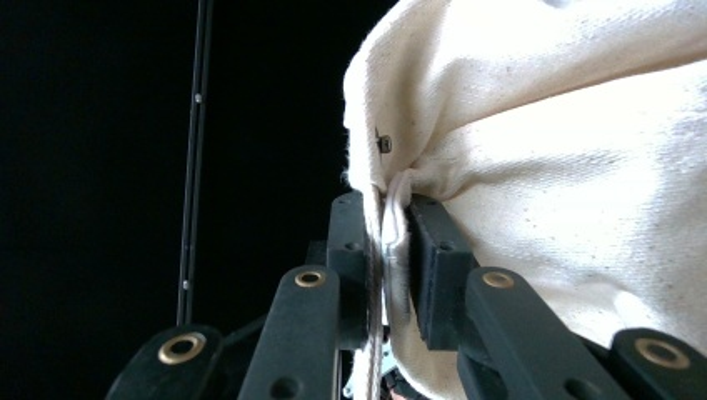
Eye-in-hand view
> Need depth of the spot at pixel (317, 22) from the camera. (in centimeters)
127.8 cm
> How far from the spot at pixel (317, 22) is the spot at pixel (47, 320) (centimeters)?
123.5 cm
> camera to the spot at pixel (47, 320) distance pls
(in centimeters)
99.4 cm
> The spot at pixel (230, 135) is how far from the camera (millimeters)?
1160 mm
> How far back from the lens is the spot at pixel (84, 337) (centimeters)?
103.3 cm
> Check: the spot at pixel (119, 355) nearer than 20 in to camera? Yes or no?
No
